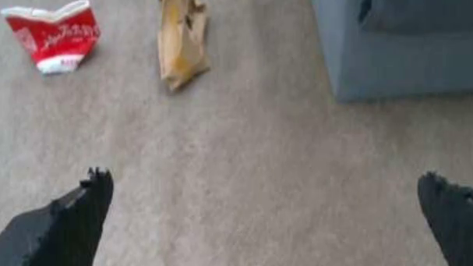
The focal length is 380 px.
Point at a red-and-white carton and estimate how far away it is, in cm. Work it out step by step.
Position in the image: (52, 35)
Edges: (19, 41), (100, 33)
Size in pixels = √((100 − 19)² + (41 − 33)²) = 81 px
Physical size ≈ 15.1 cm
Distance from the camera = focal length × physical size ÷ size in pixels = 380 × 15.1 ÷ 81 = 70.8 cm
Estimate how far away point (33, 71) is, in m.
0.698
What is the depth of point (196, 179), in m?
0.542
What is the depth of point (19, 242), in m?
0.080
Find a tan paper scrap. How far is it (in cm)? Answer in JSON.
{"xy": [180, 33], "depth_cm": 61.4}
